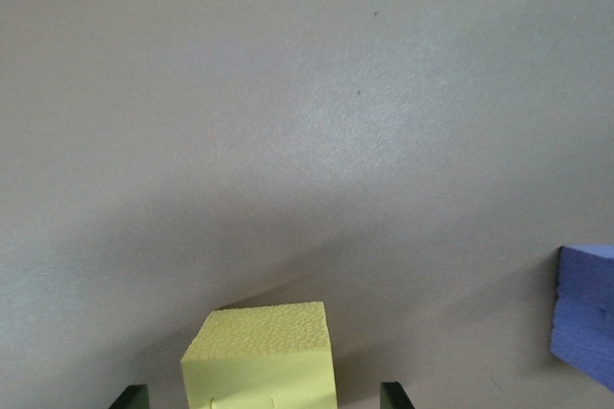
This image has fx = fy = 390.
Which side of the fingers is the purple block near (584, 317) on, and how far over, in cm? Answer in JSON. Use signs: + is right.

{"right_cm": 14.9}

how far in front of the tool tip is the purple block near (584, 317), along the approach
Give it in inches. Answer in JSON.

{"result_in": 0.8}

